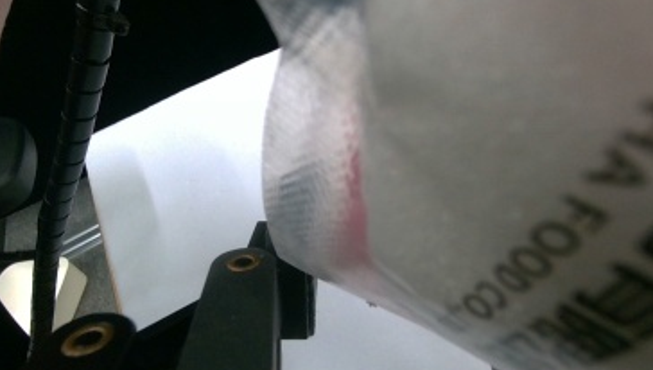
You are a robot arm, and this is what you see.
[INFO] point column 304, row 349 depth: 211 mm
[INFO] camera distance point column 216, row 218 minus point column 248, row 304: 209 mm
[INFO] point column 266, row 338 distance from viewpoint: 63 mm
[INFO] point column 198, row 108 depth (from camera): 359 mm
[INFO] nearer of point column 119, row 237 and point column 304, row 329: Point column 304, row 329
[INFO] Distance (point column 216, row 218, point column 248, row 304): 219 mm
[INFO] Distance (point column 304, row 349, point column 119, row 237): 166 mm
